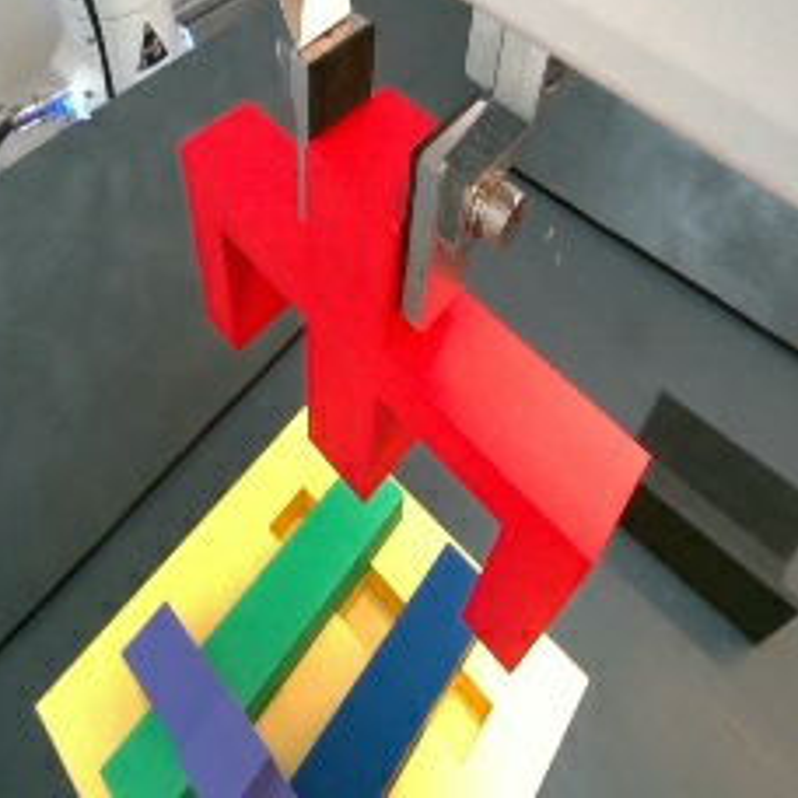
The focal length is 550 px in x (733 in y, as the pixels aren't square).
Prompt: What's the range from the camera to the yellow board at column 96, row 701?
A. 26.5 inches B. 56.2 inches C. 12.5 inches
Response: C.

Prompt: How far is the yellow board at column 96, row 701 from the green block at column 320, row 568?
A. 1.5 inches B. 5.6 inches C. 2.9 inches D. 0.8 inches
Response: B.

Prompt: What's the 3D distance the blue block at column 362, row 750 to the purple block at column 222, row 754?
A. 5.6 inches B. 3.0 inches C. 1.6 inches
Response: B.

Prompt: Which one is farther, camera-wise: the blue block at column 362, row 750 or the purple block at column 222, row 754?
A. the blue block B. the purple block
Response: A.

